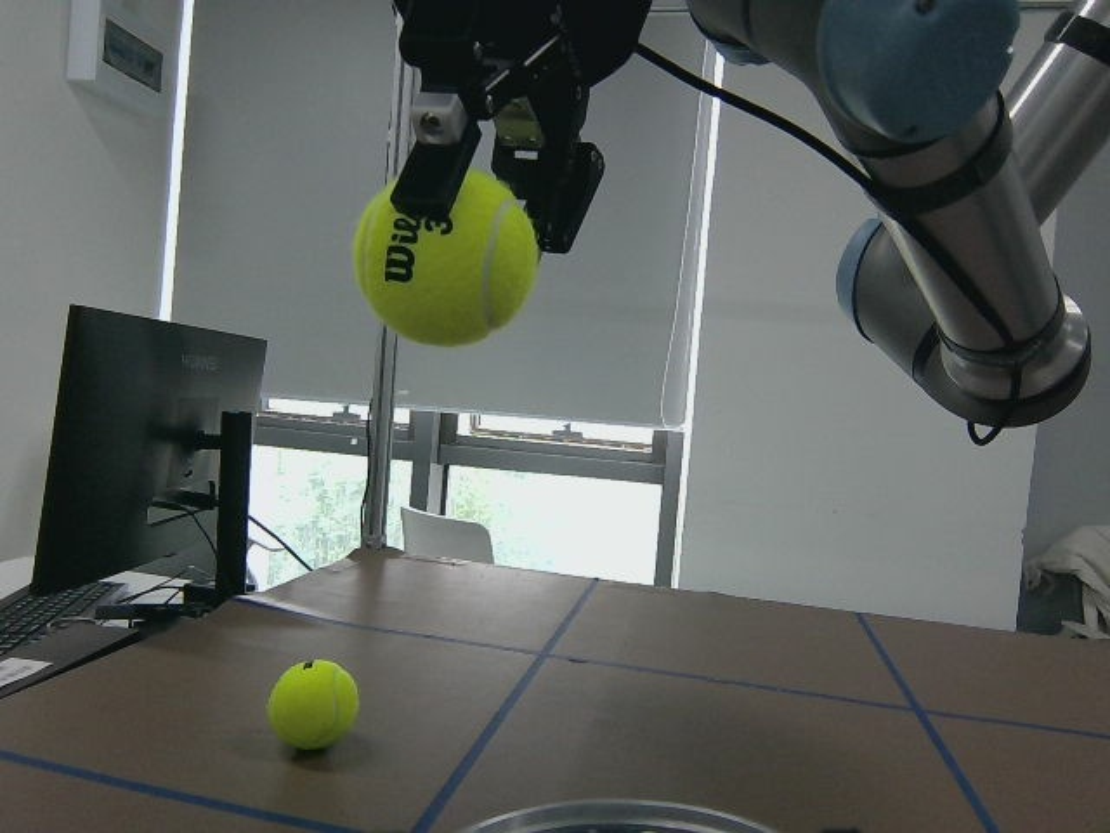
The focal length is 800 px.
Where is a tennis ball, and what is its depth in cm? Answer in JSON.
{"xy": [444, 282], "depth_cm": 27.0}
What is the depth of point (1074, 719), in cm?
84.2
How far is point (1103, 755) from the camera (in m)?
0.752
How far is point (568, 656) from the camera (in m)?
0.902
